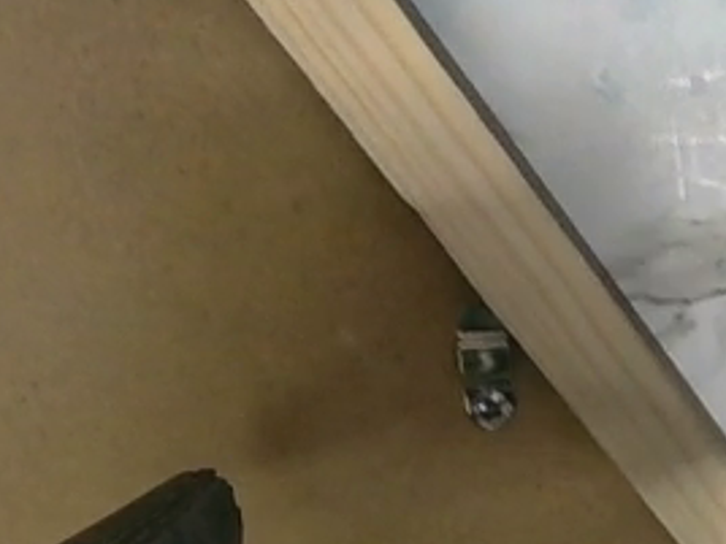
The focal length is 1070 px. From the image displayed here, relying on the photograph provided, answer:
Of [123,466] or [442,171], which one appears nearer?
[442,171]

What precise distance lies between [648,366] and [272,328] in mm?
56

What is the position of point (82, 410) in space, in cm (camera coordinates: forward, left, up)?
(16.8, 4.2, -2.1)

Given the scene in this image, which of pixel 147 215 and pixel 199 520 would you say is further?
pixel 147 215

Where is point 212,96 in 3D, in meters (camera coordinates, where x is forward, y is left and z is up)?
(0.152, 0.020, 0.024)

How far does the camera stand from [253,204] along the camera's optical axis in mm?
157

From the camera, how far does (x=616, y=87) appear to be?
15.7 centimetres

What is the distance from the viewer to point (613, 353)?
0.154 m

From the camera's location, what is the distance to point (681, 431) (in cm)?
15.9

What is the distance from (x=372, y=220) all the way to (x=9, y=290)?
5.3 centimetres

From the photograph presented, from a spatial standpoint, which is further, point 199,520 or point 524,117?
point 524,117

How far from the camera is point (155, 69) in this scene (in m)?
0.152

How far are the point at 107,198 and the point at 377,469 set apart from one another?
57 millimetres

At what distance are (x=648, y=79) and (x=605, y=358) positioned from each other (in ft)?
0.138

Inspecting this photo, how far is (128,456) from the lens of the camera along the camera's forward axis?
0.556 feet

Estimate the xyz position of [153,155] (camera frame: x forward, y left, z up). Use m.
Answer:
(0.156, 0.028, 0.016)

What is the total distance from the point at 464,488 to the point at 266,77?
7.0cm

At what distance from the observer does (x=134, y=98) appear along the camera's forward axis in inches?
6.05

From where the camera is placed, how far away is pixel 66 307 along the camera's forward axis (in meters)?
0.164

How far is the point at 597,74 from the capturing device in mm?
157
